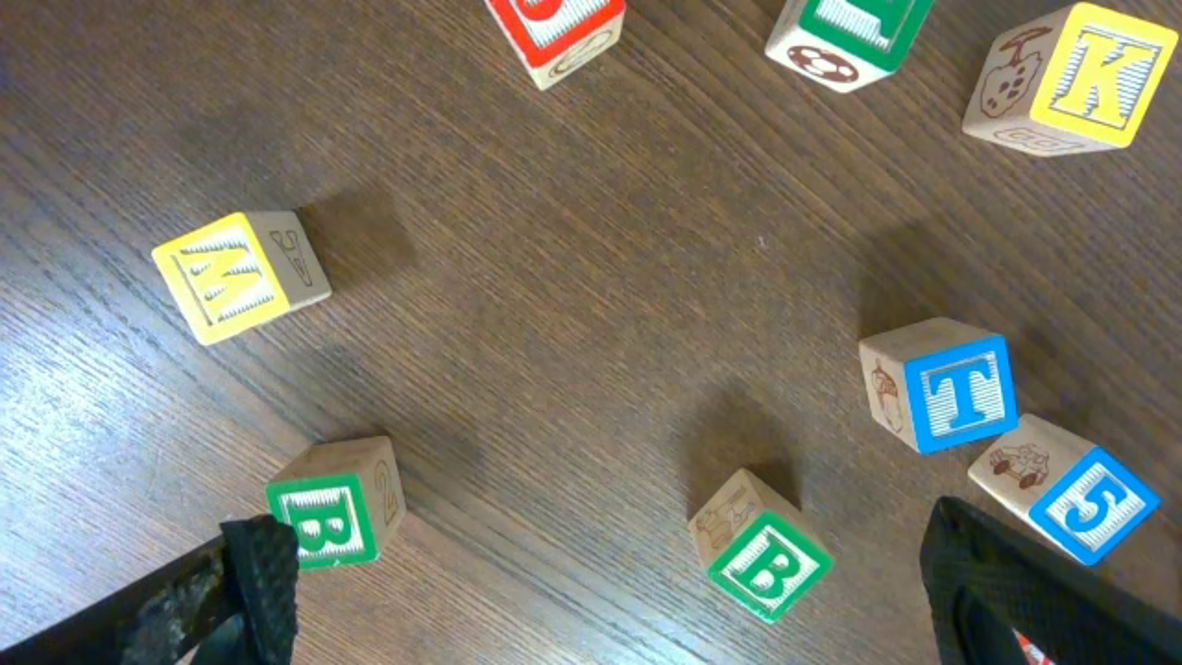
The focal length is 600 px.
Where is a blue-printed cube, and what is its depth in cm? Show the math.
Location: (937, 375)
Endpoints: (925, 323), (955, 446)
Size in the image = √((955 - 925)² + (446 - 323)²) = 127 px
True size ≈ 4.0 cm
Depth = focal length · true size / size in the image = 600 · 4.0 / 127 = 18.9 cm
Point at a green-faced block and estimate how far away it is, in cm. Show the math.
Location: (335, 495)
Endpoints: (327, 446), (344, 565)
Size in the image = √((344 - 327)² + (565 - 446)²) = 120 px
True size ≈ 3.9 cm
Depth = focal length · true size / size in the image = 600 · 3.9 / 120 = 19.5 cm
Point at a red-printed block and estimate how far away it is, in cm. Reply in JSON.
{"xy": [564, 30], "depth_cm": 15.6}
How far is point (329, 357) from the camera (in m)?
0.205
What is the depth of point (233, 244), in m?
0.167
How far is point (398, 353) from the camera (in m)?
0.205
